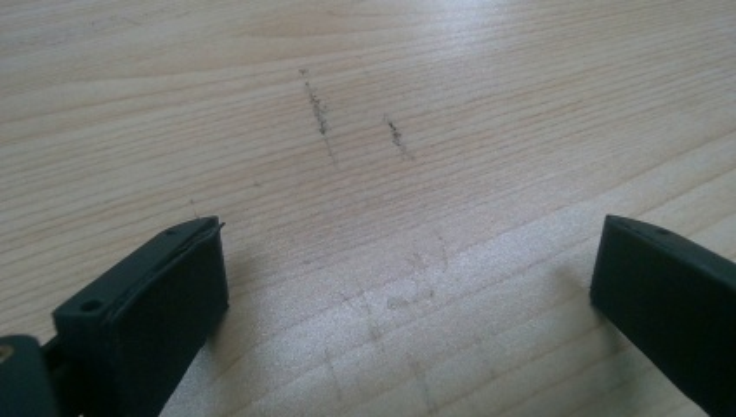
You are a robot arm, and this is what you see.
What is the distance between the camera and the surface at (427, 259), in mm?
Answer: Approx. 100 mm
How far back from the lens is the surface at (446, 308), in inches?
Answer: Approx. 3.7 in
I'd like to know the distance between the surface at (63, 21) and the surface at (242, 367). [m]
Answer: Approx. 0.150 m
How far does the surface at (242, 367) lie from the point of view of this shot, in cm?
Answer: Approx. 8.9 cm
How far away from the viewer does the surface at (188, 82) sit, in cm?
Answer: Approx. 12.9 cm
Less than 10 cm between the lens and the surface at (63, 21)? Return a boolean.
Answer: False
